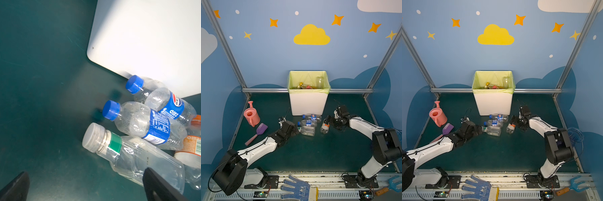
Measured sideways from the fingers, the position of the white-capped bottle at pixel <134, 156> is 2.9 inches right.
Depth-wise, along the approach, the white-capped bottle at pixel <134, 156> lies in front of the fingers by 2.1 inches.
